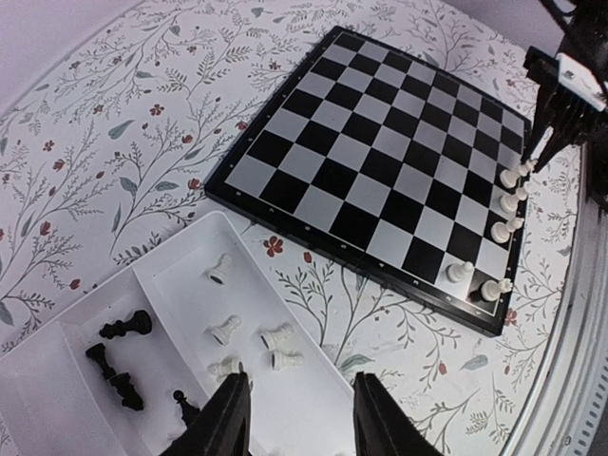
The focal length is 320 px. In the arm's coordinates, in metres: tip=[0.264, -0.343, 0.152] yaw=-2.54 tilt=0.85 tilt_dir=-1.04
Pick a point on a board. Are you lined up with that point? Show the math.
Board: at (374, 156)
Where the gripper would land if it went straight down: (287, 369)
Error right in the image ≈ 0.075 m
Error up in the image ≈ 0.179 m
Image right, in the arm's axes = (cos(yaw), sin(yaw)) = (cos(-2.54), sin(-2.54)) = (-0.824, -0.566)
Image up, in the arm's axes = (-sin(yaw), cos(yaw)) = (0.566, -0.824)
Move = error right · image right + error up · image up = 0.075 · (-0.824, -0.566) + 0.179 · (0.566, -0.824) = (0.040, -0.190) m
New position = tip + move = (0.264, -0.343) + (0.040, -0.190) = (0.304, -0.533) m
Length of the move = √(0.040² + (-0.190)²) = 0.194 m
Lined up (within 0.02 m)? 0.194 ≥ 0.02, so no
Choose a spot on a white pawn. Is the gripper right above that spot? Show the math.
White pawn: at (457, 271)
Where the gripper would land if it went straight down: (287, 369)
Error right in the image ≈ 0.134 m
Error up in the image ≈ 0.069 m
Image right, in the arm's axes = (cos(yaw), sin(yaw)) = (cos(-2.54), sin(-2.54)) = (-0.824, -0.566)
Image up, in the arm's axes = (-sin(yaw), cos(yaw)) = (0.566, -0.824)
Move = error right · image right + error up · image up = 0.134 · (-0.824, -0.566) + 0.069 · (0.566, -0.824) = (-0.071, -0.133) m
New position = tip + move = (0.264, -0.343) + (-0.071, -0.133) = (0.193, -0.476) m
Length of the move = √((-0.071)² + (-0.133)²) = 0.151 m
Lined up (within 0.02 m)? 0.151 ≥ 0.02, so no
